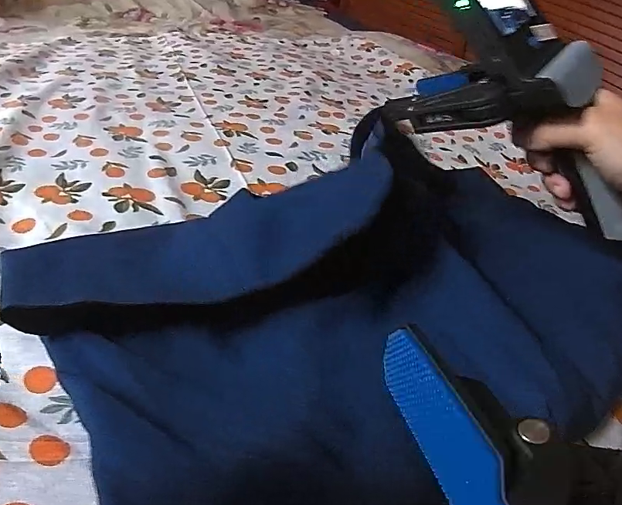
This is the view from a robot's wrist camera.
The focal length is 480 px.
* **the point at (238, 167) or the point at (121, 52) in front:** point at (238, 167)
* **the point at (495, 89) observed depth (m):** 0.278
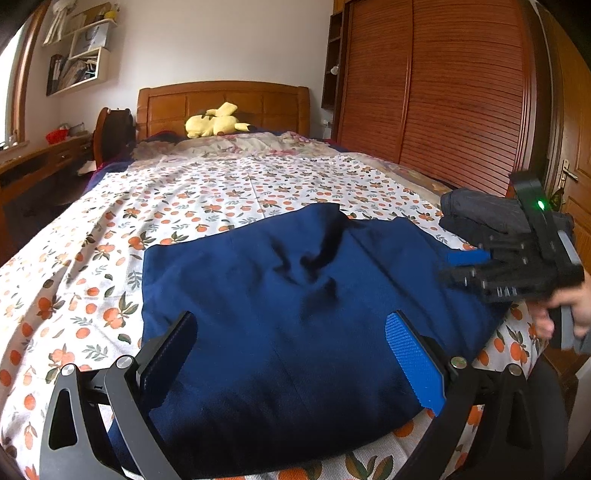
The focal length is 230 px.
* **the point at (452, 109) or the point at (399, 146) in front:** point at (452, 109)
* **the point at (211, 310) observed depth (m):** 0.231
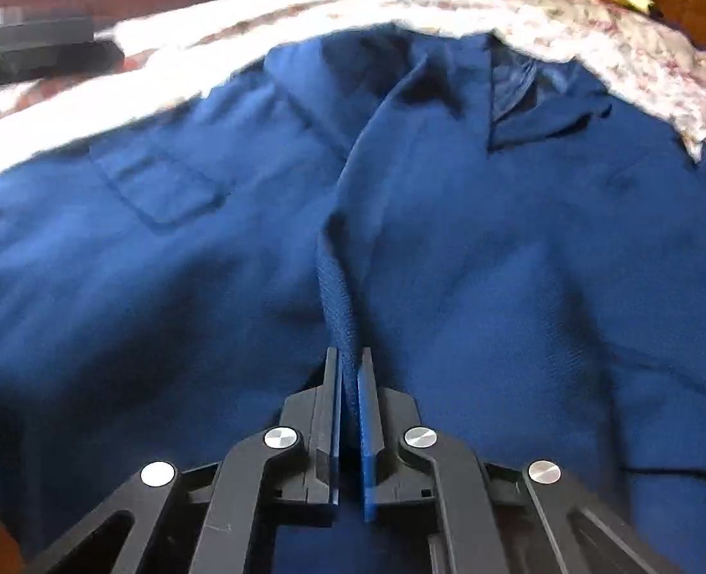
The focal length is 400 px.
* **the point at (379, 549) or the point at (627, 55) in front:** point at (379, 549)
* **the point at (79, 49) observed depth (m):** 0.084
